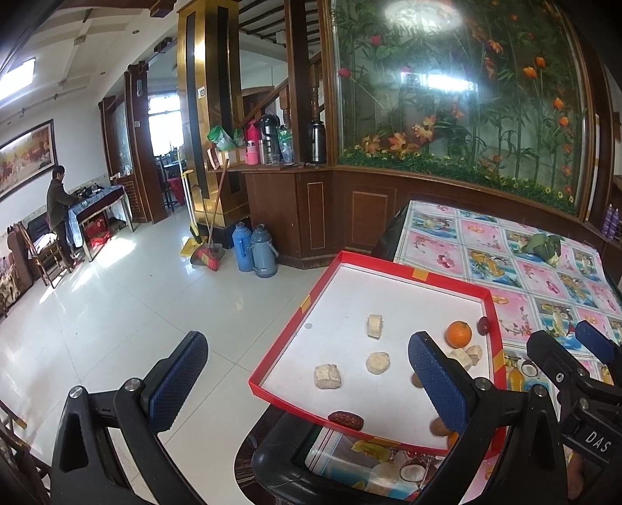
The spot at pixel x=422, y=89 sits 1.00 m from the camera.
The spot at pixel x=487, y=145 and the spot at pixel x=422, y=89 are 0.50 m apart.
The camera sees the spot at pixel x=487, y=145 at a depth of 0.99 m.
Relative to the camera, the spot at pixel x=308, y=283 sits at a depth of 1.66 m.
In this image, the depth of the spot at pixel x=119, y=171 is roughly 3.04 m.
The range from the camera to the spot at pixel x=447, y=399 is 0.07 m.
